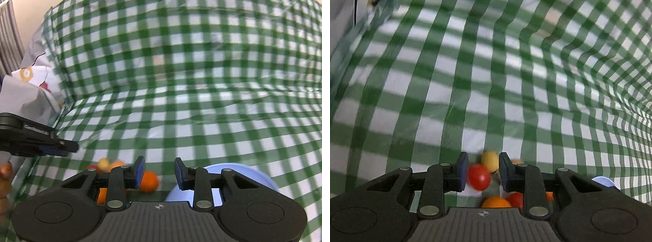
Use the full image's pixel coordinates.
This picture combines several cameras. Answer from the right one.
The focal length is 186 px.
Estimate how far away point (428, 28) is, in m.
0.304
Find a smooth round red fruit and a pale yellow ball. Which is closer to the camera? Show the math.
Smooth round red fruit: pixel (479, 176), depth ≈ 20.7 cm
Pale yellow ball: pixel (490, 159), depth ≈ 22.8 cm
Comparison: 20.7 < 22.8
Closer: smooth round red fruit
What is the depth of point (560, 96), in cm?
36.5
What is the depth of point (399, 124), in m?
0.211
